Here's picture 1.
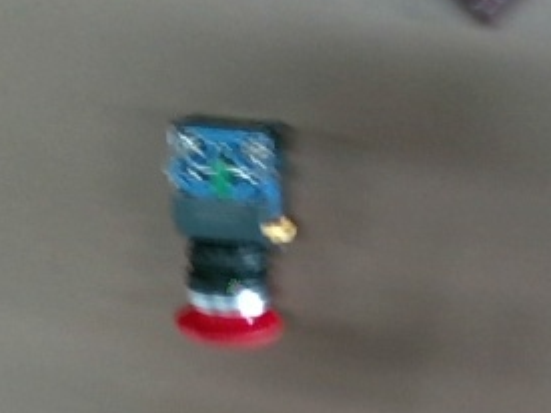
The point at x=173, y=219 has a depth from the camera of 10.9 inches.
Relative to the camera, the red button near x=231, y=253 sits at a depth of 11.0 inches.
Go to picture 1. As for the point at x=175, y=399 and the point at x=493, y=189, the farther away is the point at x=175, y=399.
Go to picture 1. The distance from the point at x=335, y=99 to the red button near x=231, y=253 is 2.6 inches.
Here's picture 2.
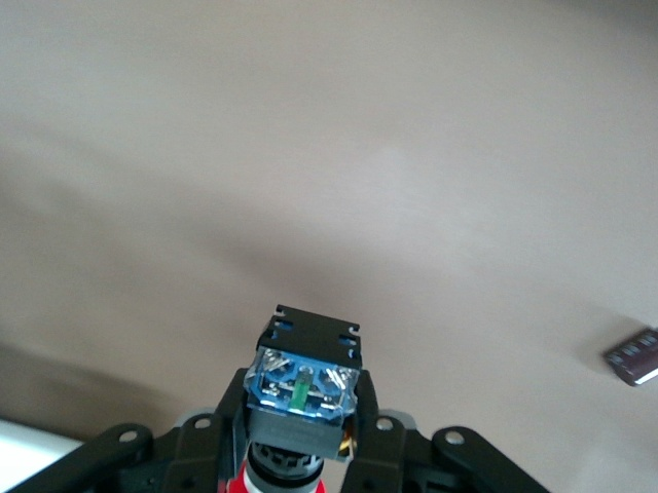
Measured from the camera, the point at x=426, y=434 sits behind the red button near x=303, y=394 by 9.7 inches.
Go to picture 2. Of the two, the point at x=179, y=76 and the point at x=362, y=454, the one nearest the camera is the point at x=362, y=454.
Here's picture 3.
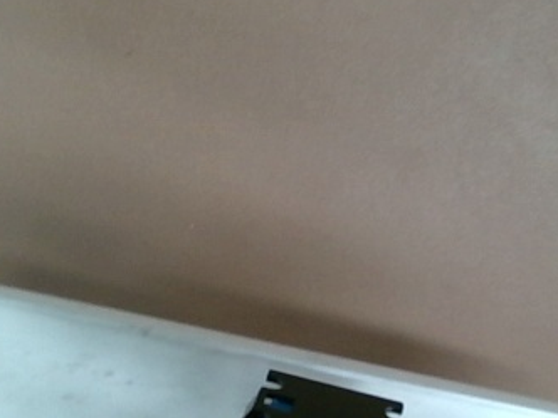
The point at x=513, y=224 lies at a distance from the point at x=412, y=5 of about 4.4 inches.
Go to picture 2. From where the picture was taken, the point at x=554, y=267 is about 14.0 inches away.
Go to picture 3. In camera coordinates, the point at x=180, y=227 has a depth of 12.6 inches.
